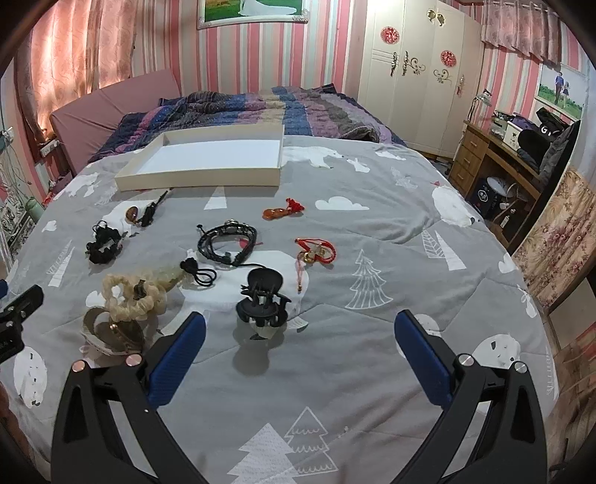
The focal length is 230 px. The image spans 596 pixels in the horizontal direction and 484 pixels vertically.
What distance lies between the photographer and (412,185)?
40.0cm

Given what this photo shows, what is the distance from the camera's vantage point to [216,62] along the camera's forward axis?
2039 millimetres

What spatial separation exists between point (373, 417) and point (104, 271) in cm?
34.7

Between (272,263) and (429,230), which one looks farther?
(429,230)

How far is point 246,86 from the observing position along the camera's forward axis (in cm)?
233.8

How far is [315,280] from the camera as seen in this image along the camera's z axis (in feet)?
0.797

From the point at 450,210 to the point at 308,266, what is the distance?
0.302m

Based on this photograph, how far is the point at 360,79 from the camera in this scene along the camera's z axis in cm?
185.3

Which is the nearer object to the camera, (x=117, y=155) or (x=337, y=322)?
(x=337, y=322)

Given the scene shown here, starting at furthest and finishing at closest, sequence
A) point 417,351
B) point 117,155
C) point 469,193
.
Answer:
1. point 469,193
2. point 117,155
3. point 417,351

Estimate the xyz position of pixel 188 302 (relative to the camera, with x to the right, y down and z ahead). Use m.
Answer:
(-0.113, 0.060, 0.211)

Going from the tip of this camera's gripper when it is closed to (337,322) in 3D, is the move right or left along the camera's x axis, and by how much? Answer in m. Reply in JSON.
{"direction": "right", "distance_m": 0.037}

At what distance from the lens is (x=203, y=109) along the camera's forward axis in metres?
1.484

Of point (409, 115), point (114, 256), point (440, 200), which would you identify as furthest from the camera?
point (409, 115)

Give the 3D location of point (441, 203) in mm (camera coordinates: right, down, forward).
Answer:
(269, -78, 369)

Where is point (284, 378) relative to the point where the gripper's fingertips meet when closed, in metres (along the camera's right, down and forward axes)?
(-0.013, 0.076, 0.041)

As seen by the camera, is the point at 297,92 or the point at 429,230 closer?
the point at 429,230

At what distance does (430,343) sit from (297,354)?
0.136 m

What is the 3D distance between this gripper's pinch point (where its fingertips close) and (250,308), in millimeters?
62

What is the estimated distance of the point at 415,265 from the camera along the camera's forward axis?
26.6 cm

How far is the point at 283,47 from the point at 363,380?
307.6cm

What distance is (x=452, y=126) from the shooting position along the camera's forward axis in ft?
6.952

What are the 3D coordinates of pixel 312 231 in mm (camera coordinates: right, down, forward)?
(18, -18, 296)

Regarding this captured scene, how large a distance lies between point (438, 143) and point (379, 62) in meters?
1.282

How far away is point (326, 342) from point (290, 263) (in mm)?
99

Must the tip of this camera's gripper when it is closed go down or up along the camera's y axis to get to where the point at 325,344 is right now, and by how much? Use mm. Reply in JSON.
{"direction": "down", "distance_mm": 54}

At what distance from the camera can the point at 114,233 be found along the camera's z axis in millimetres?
256
